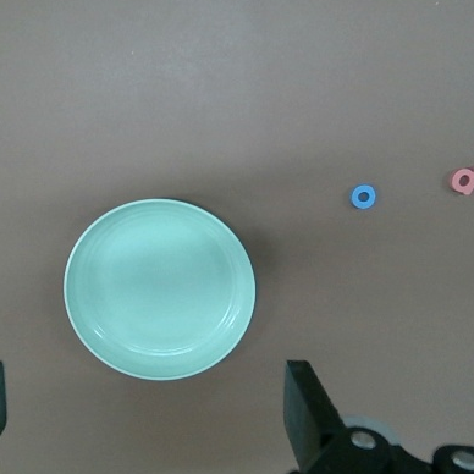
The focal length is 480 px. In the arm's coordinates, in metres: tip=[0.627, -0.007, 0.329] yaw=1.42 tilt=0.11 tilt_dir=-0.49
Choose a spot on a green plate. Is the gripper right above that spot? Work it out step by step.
Green plate: pixel (159, 287)
Spot straight below the gripper: (178, 189)
Offset right in the picture ≈ -0.021 m
Offset up in the picture ≈ -0.105 m
Picture right, in the arm's axes = (cos(yaw), sin(yaw)) = (cos(1.42), sin(1.42)) = (0.150, 0.989)
Picture up, in the arm's axes = (-sin(yaw), cos(yaw)) = (-0.989, 0.150)
Move = offset right × picture right + offset up × picture up = -0.021 × (0.150, 0.989) + (-0.105) × (-0.989, 0.150) = (0.101, -0.037) m
New position = tip + move = (0.627, -0.007) + (0.101, -0.037) = (0.728, -0.044) m
Distance to move = √(0.101² + (-0.037)²) = 0.108 m
Lined up (within 0.02 m)? 0.108 ≥ 0.02, so no
